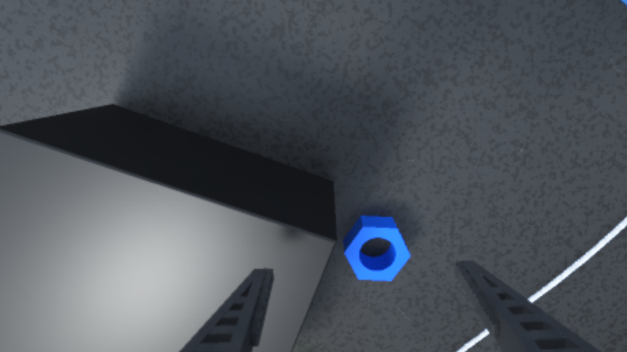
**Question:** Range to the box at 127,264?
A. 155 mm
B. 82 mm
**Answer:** A. 155 mm

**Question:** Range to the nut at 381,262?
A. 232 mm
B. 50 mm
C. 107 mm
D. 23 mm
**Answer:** A. 232 mm

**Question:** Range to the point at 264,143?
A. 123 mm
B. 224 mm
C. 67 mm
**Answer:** B. 224 mm

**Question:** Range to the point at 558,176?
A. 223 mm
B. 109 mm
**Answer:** A. 223 mm

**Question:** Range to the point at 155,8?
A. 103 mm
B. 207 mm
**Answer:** B. 207 mm

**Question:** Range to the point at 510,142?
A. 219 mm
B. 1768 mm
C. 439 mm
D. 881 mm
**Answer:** A. 219 mm

